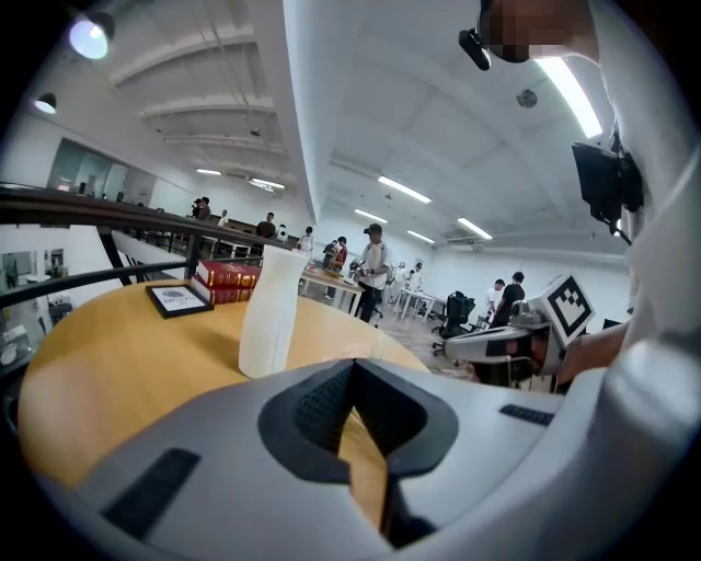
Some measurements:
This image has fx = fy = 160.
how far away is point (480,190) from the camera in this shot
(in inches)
111.3 in.
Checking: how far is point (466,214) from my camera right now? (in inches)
155.0 in.
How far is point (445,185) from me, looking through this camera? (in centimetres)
321.3 cm.
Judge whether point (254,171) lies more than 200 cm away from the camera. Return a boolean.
True
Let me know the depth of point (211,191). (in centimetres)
406.8 cm.
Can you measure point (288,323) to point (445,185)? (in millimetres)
4388 mm.
